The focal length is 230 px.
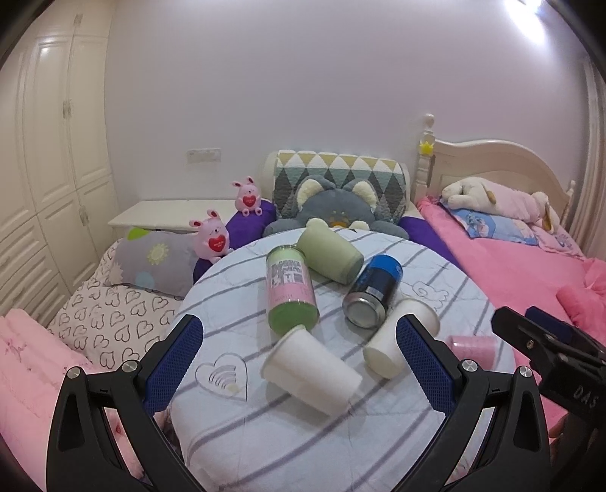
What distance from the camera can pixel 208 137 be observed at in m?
1.24

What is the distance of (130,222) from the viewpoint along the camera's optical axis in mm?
1212

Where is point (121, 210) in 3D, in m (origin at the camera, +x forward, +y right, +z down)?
(1.593, -1.539, -0.338)

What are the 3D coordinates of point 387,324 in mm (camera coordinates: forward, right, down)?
(254, 108, 90)

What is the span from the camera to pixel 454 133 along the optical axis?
3.318 feet

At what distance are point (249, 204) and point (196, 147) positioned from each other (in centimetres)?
70.2

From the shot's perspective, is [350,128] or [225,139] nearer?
[350,128]

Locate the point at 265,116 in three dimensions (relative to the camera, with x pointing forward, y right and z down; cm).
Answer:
(114.7, -17.8, -73.8)

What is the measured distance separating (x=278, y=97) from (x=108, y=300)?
1.39 m

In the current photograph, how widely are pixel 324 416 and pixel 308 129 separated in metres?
1.27

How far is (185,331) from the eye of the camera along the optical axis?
0.09 metres

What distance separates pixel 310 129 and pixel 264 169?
13.51 inches

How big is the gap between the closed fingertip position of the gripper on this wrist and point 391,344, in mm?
158

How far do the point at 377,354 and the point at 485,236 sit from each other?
3.477ft

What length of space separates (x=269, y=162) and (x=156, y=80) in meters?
1.04

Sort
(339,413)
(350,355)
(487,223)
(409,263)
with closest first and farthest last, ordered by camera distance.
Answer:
(339,413) < (350,355) < (409,263) < (487,223)

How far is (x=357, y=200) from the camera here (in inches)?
39.27

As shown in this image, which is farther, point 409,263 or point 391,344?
point 409,263

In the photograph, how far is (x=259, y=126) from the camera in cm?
118.2

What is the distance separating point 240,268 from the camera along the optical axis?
42.3cm

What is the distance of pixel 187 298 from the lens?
350 millimetres

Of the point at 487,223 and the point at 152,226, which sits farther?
the point at 152,226

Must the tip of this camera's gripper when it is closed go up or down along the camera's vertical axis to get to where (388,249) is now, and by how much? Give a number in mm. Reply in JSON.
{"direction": "up", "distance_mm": 32}

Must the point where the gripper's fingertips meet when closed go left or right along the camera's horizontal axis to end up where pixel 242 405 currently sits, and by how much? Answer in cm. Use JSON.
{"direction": "left", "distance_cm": 5.9}

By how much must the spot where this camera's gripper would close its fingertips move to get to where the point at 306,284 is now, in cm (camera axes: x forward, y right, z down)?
(17.4, 1.2, 1.2)

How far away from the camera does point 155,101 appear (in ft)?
3.66

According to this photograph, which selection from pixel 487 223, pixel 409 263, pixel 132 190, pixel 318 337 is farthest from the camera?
pixel 132 190
